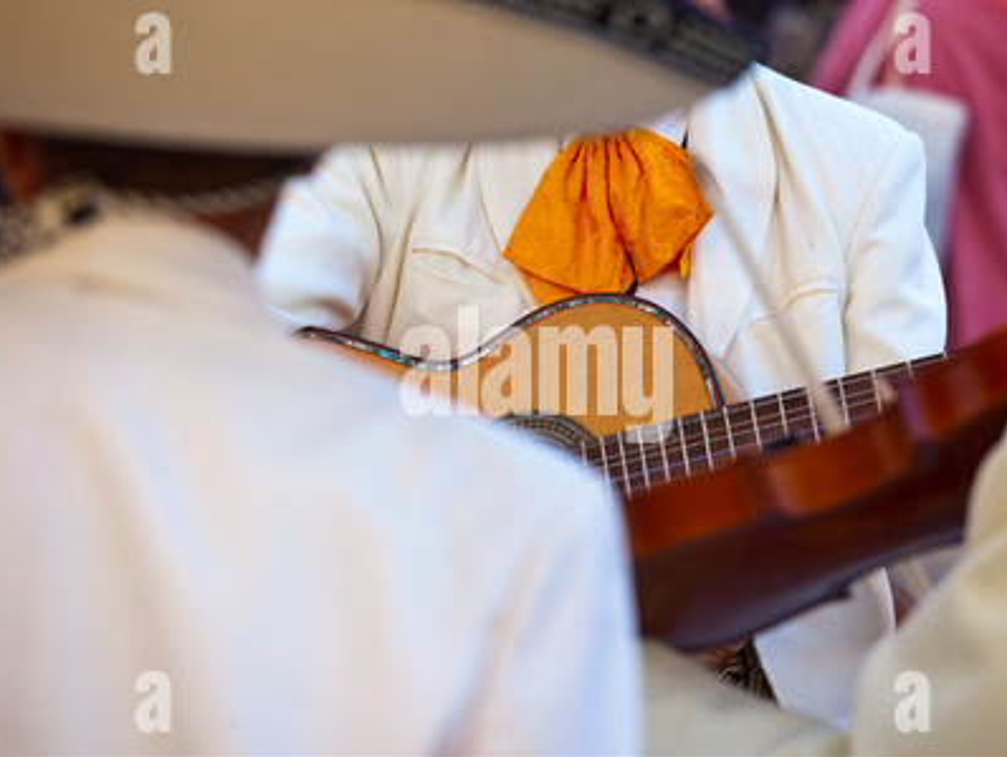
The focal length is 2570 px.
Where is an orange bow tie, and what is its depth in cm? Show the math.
Location: (608, 216)
Opposite edges: (519, 267), (691, 170)
Size in the image = sqrt((691 - 519)^2 + (267 - 170)^2) = 197 px
Real size: about 17.7 cm
Distance = focal length * real size / size in the image = 2570 * 17.7 / 197 = 230.9 cm
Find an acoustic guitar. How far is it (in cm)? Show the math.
Location: (621, 391)
Opposite edges: (302, 335), (879, 411)
Size in the image = sqrt((879 - 302)^2 + (411 - 335)^2) = 582 px
Real size: about 50.2 cm
Distance = focal length * real size / size in the image = 2570 * 50.2 / 582 = 221.7 cm
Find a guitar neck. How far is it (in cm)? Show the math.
Location: (735, 429)
Opposite edges: (588, 464), (947, 358)
Size in the image = sqrt((947 - 588)^2 + (464 - 358)^2) = 374 px
Real size: about 31.2 cm
Distance = focal length * real size / size in the image = 2570 * 31.2 / 374 = 214.4 cm
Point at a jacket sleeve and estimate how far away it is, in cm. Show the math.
Location: (894, 267)
Opposite edges: (889, 363), (899, 130)
Size in the image = sqrt((899 - 889)^2 + (363 - 130)^2) = 233 px
Real size: about 21.0 cm
Distance = focal length * real size / size in the image = 2570 * 21.0 / 233 = 231.6 cm
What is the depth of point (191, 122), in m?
1.502
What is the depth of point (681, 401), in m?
2.201
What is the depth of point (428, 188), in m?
2.372
